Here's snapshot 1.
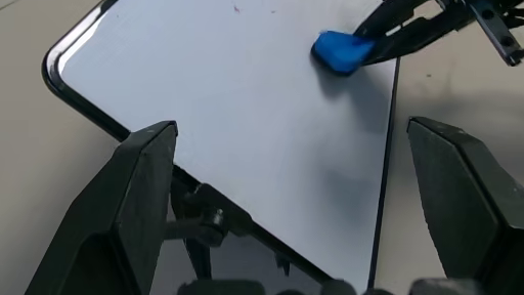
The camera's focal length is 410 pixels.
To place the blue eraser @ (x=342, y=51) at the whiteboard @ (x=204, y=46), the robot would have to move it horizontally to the left in the image.
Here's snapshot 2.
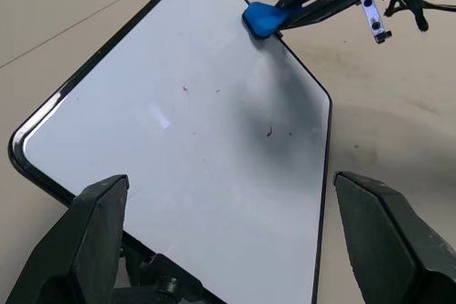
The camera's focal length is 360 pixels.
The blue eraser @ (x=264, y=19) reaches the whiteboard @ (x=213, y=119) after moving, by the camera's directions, 46 mm to the left, 100 mm down and 76 mm back.
